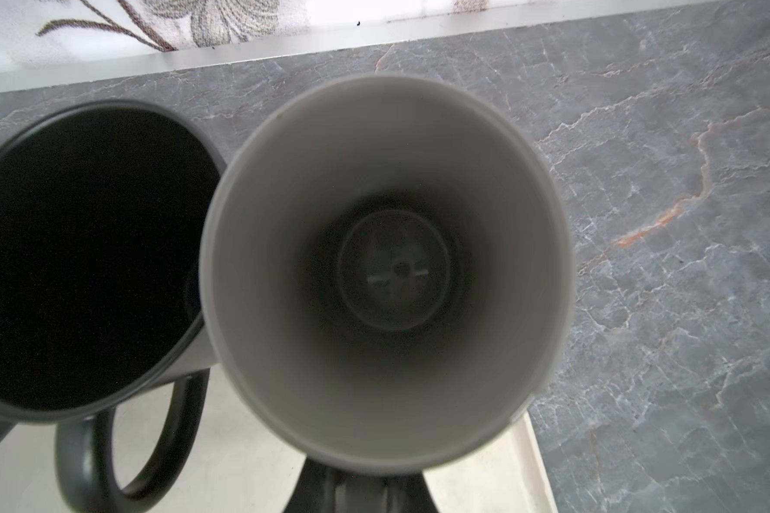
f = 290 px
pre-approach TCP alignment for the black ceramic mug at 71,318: left 10.6cm / up 1.9cm
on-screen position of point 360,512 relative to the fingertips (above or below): below
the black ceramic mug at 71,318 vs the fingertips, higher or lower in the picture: higher
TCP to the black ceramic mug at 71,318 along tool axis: 2.3cm
